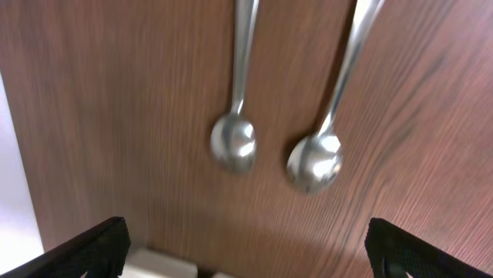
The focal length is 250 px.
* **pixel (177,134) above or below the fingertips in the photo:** above
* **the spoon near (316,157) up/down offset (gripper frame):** down 3.3 cm
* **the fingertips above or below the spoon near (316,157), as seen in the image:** below
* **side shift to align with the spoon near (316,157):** right 6.1 cm
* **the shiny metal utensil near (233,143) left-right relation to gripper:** left
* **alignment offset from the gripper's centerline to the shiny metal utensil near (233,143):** left 1.0 cm / down 2.7 cm
